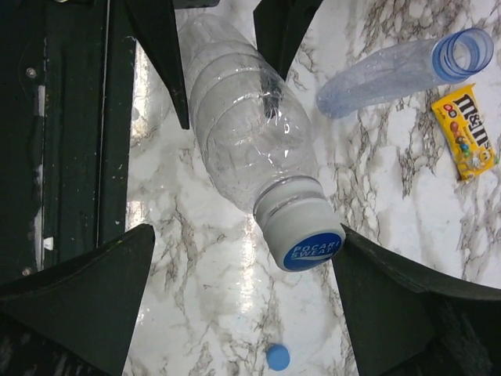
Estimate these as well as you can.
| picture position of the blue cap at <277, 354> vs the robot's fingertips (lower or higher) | lower |
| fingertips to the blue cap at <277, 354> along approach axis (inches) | 0.7 |
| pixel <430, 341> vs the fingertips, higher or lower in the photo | lower |
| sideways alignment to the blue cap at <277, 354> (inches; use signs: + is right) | 1.6 |
